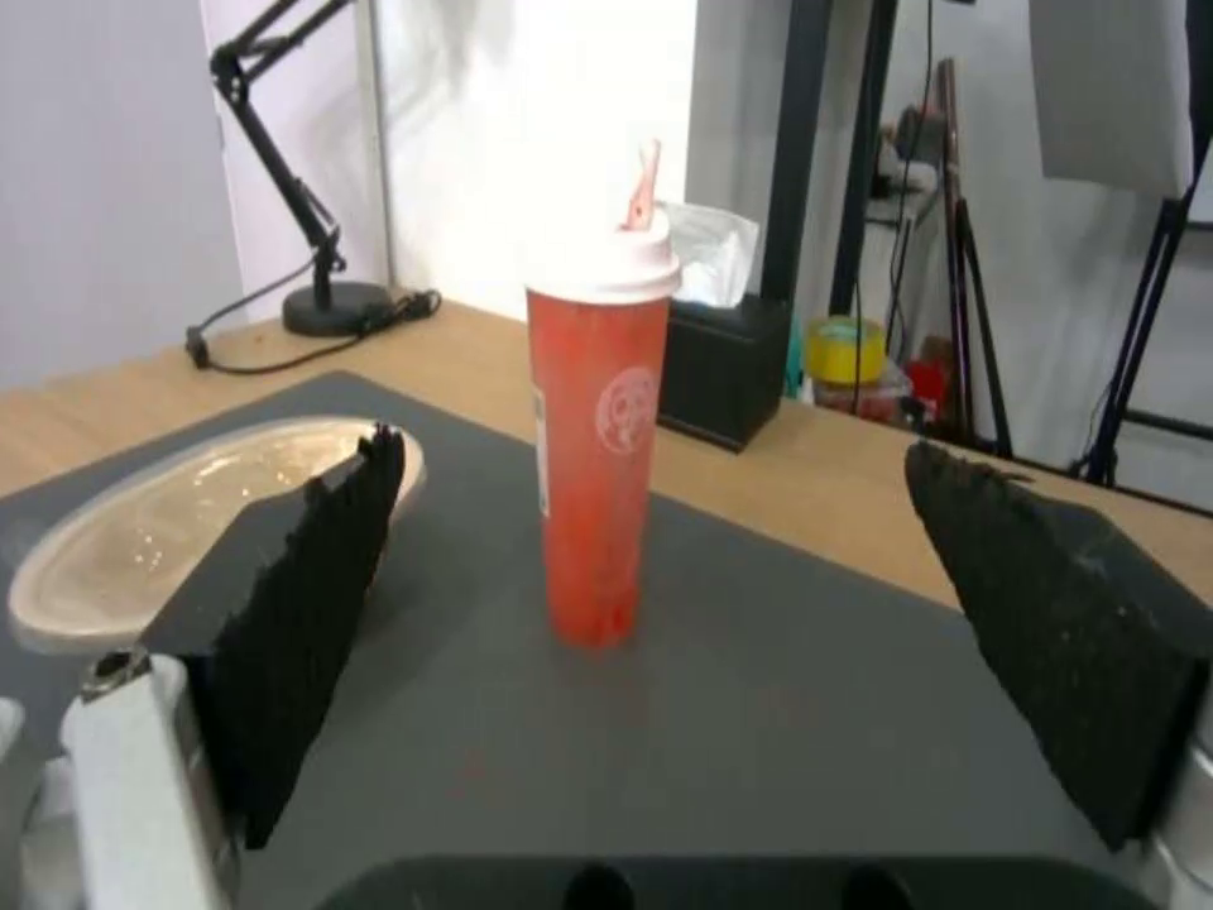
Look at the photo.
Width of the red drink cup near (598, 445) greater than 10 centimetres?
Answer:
No
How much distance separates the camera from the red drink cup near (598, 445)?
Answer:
It's 33 centimetres away.
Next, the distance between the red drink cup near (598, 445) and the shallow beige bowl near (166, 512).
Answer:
It comes to 27 centimetres.
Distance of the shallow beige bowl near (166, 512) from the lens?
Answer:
Its depth is about 37 centimetres.
